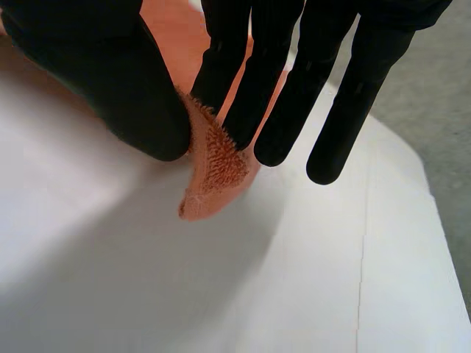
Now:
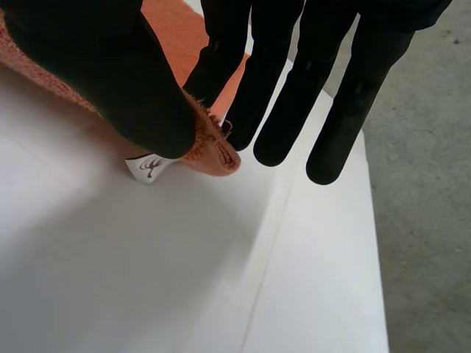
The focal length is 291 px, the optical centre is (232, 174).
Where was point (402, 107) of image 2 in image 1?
[465, 132]
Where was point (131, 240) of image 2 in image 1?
[222, 330]
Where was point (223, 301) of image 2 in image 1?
out of view
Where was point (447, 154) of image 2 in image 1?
out of view
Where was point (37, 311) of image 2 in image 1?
out of view
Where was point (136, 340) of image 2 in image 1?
out of view
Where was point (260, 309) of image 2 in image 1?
out of view
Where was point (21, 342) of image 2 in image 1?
out of view
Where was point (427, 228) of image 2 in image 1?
out of view
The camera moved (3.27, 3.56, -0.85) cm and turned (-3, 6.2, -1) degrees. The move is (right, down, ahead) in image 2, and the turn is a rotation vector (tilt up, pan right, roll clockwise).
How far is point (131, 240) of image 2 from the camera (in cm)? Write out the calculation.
Same point in image 1: (222, 330)
Lens distortion: small
Corrected for the turn = (222, 330) rotated by (3, -6.2, 1) degrees = (188, 312)
Parallax in y = 312 - 240 = 72 px
Pixels from centre = 312 - 174 = 138 px
Depth = (focal length × move down - pixels from centre × move ahead) / parallax = (291 × 3.56 - 138 × (-0.85)) / 72 = (1035.96 - (-117.3)) / 72 = 1153.26 / 72 = 16.0 cm
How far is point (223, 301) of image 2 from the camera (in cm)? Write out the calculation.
Same point in image 1: out of view, so can't triangulate
Depth ≈ 16.8 cm
